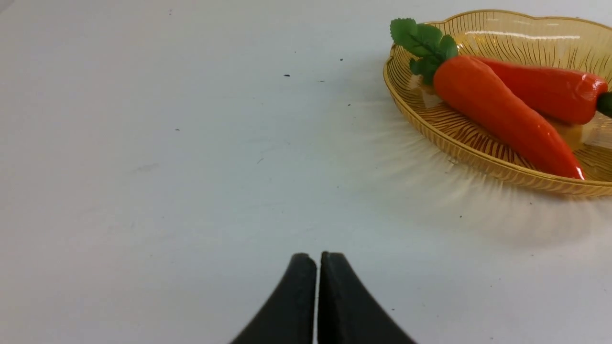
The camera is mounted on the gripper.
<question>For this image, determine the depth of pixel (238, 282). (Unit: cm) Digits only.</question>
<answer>24.7</answer>
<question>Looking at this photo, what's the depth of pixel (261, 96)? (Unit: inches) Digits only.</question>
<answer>15.2</answer>
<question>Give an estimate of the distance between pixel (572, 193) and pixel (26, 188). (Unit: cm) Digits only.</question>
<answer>36.4</answer>
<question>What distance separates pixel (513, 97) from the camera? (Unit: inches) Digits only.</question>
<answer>12.6</answer>
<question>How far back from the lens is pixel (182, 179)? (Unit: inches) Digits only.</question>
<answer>12.2</answer>
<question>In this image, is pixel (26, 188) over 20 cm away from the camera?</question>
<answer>yes</answer>
